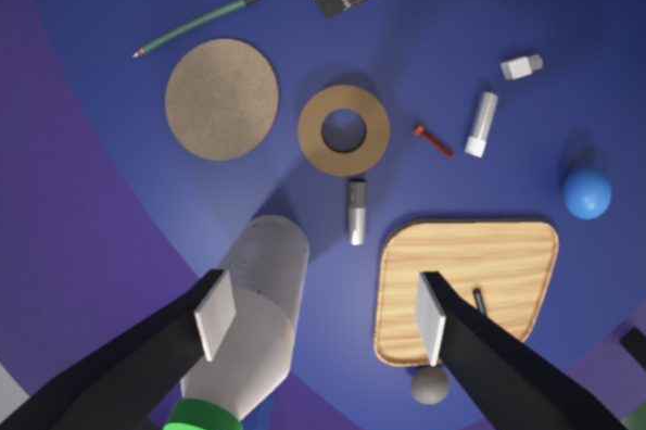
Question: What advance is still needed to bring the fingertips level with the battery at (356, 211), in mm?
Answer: about 125 mm

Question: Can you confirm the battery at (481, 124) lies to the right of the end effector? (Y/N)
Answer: Y

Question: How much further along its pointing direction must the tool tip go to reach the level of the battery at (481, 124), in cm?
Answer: about 12.3 cm

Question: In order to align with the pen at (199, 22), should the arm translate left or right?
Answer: left

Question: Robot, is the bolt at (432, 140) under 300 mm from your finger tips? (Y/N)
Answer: Y

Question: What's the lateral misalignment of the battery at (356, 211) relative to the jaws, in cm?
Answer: right 1.9 cm

